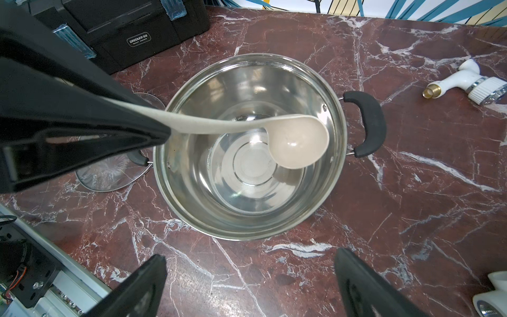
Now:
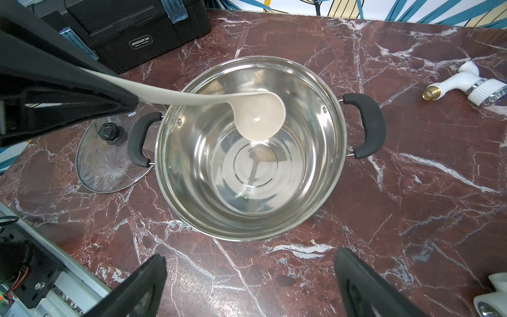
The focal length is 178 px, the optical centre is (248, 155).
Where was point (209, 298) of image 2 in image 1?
[208, 297]
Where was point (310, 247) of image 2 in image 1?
[310, 246]
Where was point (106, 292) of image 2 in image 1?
[105, 291]
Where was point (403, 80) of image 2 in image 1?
[403, 78]
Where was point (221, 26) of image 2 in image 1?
[220, 23]
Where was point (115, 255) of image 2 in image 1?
[114, 254]
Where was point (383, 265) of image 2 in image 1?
[383, 264]
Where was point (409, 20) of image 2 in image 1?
[409, 17]
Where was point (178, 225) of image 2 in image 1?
[177, 224]
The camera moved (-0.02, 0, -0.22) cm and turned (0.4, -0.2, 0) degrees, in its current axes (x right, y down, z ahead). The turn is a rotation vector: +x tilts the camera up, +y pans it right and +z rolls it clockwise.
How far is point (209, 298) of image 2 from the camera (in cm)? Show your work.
Match in image 1: (208, 297)
Lens distortion: small, but non-square pixels can throw off triangulation
Depth ≈ 28.0 cm
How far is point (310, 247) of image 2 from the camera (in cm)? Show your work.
Match in image 1: (310, 246)
Lens distortion: small, but non-square pixels can throw off triangulation
Depth ≈ 28.2 cm
